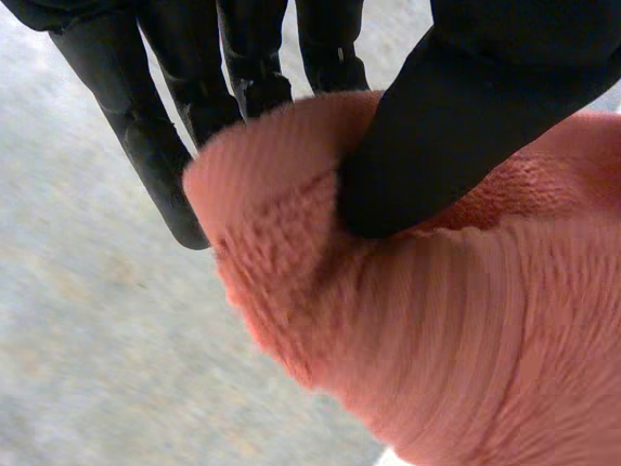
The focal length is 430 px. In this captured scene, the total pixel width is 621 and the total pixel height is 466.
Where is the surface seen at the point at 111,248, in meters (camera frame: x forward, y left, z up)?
(0.541, 0.254, -0.020)

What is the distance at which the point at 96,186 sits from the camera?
0.553 meters

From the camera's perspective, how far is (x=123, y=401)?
0.509m

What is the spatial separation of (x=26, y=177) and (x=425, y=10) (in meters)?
0.627

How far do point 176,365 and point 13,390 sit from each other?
0.614ft

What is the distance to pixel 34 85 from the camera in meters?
0.566

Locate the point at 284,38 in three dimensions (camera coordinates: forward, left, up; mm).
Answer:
(633, 38, 288)

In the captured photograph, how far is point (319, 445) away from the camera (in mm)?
529

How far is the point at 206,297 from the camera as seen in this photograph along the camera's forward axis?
545mm

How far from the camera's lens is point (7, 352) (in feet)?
1.648

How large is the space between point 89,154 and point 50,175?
5.4 cm

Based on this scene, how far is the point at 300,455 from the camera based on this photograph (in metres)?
0.524

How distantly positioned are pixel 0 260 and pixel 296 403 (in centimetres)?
40.7

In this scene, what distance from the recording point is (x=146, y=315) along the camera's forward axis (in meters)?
0.531

